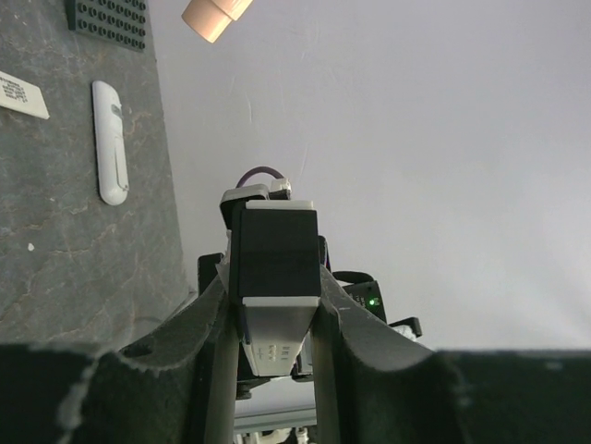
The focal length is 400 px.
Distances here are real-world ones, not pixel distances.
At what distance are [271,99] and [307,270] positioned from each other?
778mm

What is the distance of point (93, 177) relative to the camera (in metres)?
0.428

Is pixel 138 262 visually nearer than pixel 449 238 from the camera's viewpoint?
Yes

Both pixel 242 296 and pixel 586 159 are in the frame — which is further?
pixel 586 159

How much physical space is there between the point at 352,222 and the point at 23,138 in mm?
641

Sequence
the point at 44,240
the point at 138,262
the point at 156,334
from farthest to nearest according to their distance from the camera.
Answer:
the point at 138,262
the point at 44,240
the point at 156,334

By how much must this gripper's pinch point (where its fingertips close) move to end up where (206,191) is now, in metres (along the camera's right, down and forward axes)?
(-0.180, -0.085, 0.682)

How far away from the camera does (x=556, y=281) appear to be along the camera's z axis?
874 mm

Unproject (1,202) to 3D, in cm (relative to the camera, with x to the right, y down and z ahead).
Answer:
(-21.2, -1.4, 27.7)

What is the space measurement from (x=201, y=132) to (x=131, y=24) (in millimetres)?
336

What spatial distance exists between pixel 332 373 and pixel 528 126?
94.3 cm

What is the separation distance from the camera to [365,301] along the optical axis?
371 millimetres

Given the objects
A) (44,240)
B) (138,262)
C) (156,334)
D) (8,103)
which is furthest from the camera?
(138,262)

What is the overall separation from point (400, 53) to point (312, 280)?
0.848 metres

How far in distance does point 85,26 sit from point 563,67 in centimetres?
90.8

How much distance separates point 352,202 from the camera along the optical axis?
0.848 metres

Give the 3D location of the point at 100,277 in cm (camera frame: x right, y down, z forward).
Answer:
(-20.9, 5.9, 41.6)

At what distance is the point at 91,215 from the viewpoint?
1.358 ft

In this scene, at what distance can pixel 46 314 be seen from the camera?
0.315 metres

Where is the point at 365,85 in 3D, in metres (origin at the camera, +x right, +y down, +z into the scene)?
(0.145, -0.285, 0.835)

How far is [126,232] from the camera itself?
0.505 meters

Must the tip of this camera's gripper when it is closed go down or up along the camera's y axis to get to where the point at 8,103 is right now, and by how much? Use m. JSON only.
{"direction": "up", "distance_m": 0.106}

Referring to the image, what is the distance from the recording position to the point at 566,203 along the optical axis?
864 millimetres

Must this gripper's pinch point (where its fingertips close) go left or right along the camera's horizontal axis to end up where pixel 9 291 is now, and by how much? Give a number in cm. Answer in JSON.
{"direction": "left", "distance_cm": 19.7}

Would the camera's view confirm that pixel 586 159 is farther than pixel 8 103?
Yes

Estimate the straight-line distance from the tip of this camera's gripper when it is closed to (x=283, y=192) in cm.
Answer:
20.7

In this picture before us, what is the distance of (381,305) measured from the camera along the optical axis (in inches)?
14.78
